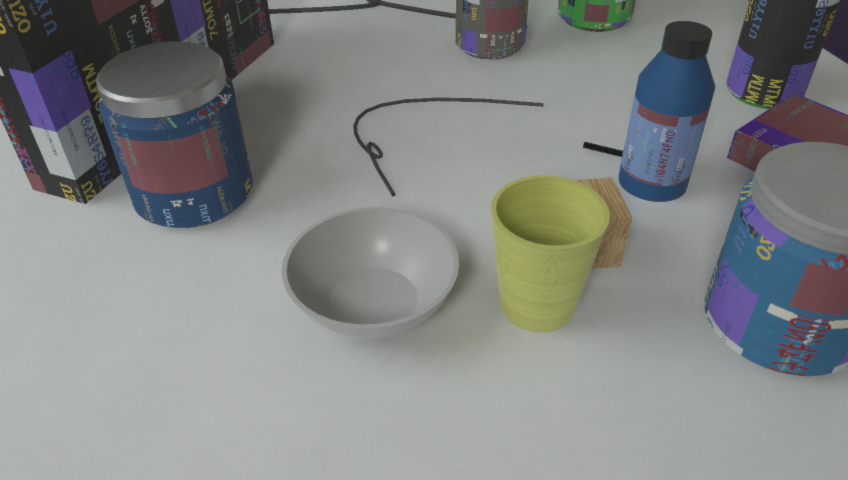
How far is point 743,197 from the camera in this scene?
0.402m

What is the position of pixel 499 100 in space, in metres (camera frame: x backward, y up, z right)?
(-0.648, 0.123, 0.067)

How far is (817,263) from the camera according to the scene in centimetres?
36.3

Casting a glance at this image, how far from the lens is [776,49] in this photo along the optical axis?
0.600m

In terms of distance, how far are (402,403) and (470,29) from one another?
409 mm

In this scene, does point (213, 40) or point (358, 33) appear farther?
point (358, 33)

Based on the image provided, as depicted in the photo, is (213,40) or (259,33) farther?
(259,33)

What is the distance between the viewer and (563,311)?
0.436 metres

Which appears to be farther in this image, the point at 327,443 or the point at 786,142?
the point at 786,142

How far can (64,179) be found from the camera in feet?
1.762

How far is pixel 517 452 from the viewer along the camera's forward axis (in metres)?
0.385

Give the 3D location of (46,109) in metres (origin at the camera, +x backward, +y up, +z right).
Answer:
(-0.494, 0.088, -0.254)

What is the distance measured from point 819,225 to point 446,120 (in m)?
0.338

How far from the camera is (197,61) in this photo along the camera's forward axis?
49.1cm

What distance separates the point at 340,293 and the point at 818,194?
0.278m

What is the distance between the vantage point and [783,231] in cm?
37.1

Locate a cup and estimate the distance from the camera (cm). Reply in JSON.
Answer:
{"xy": [540, 269], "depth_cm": 40.3}

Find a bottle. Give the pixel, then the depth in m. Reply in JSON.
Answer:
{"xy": [668, 115], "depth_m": 0.495}

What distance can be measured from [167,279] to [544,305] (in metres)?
0.248
